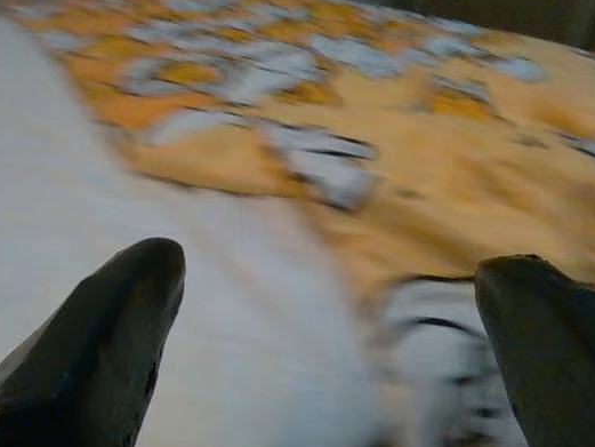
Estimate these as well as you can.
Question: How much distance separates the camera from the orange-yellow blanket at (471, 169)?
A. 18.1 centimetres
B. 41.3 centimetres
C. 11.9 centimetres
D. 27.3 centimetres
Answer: B

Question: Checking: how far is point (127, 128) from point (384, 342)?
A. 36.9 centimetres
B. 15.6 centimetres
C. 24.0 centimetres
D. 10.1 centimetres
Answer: A

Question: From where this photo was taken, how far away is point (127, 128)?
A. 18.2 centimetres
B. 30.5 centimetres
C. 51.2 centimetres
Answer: C

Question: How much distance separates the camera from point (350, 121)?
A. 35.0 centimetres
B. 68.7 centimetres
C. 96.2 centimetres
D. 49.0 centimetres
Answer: D

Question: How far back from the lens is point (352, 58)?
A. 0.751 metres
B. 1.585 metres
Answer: A

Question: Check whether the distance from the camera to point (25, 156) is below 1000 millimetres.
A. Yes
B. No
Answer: A

